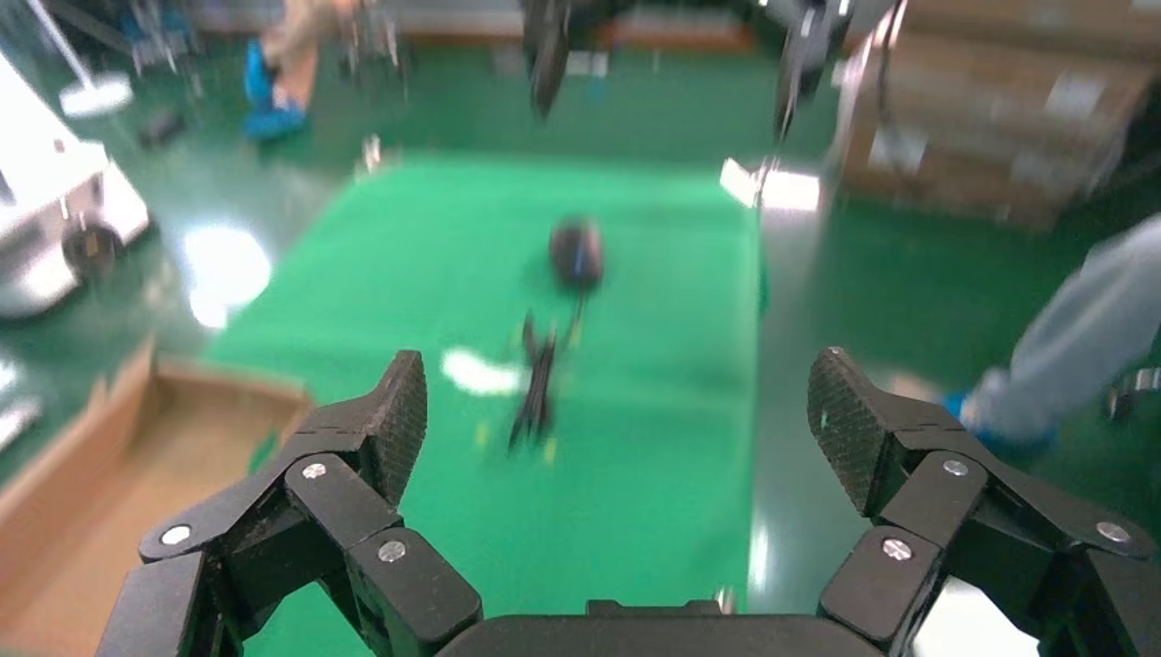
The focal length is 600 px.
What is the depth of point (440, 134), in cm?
273.0
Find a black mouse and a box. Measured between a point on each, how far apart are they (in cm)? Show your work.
Black mouse: at (574, 247), depth ≈ 66.2 cm
Box: at (155, 448), depth ≈ 55.8 cm
Gap across the image ≈ 44.5 cm
Depth gap = 66.2 - 55.8 = 10.4 cm
Total distance = √(gap across the image² + depth gap²) = √(44.5² + 10.4²) = 45.7 cm
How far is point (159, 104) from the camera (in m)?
3.154
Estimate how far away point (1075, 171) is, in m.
1.614
